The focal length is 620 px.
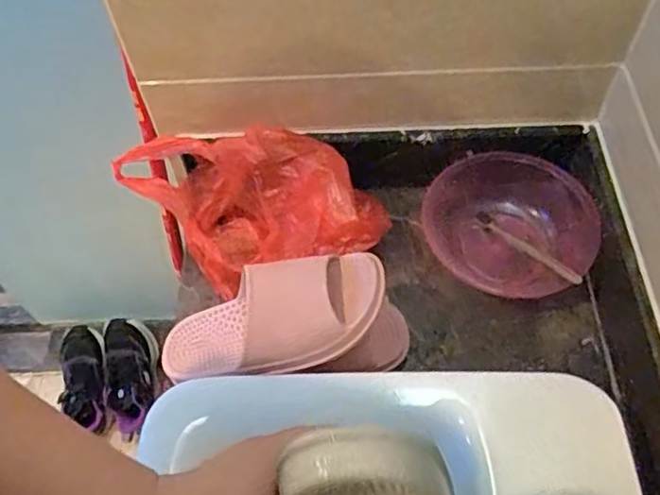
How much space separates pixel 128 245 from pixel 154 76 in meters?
0.83

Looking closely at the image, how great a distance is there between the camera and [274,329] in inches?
23.04

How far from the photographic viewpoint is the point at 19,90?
91.3cm

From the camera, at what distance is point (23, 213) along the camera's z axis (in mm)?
1287

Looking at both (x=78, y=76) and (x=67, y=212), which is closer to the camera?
(x=78, y=76)

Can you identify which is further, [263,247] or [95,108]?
[95,108]

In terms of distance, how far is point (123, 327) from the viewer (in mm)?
1265

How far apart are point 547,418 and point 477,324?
17.4 centimetres

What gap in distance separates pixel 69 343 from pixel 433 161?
2.893 ft

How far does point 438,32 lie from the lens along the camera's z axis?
2.143 ft

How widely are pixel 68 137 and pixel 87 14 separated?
0.39 meters

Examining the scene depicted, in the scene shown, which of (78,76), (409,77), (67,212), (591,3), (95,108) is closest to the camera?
(591,3)

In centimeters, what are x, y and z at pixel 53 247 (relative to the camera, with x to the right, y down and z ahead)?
(-62.2, 0.1, 139.0)

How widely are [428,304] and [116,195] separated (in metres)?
0.83

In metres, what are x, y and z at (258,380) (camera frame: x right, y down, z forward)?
(-0.070, 0.130, 0.605)

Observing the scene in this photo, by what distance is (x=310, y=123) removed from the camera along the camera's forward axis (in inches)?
29.46

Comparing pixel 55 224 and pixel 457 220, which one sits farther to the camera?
pixel 55 224

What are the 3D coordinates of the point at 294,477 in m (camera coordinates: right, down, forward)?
(-0.017, 0.111, 0.299)

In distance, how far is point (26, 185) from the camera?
47.82 inches

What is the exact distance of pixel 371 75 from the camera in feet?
2.28

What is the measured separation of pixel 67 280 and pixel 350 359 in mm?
1046

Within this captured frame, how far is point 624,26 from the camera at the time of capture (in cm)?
64.0

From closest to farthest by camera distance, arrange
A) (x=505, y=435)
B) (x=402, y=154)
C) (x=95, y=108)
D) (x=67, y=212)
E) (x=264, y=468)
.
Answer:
(x=264, y=468) → (x=505, y=435) → (x=402, y=154) → (x=95, y=108) → (x=67, y=212)
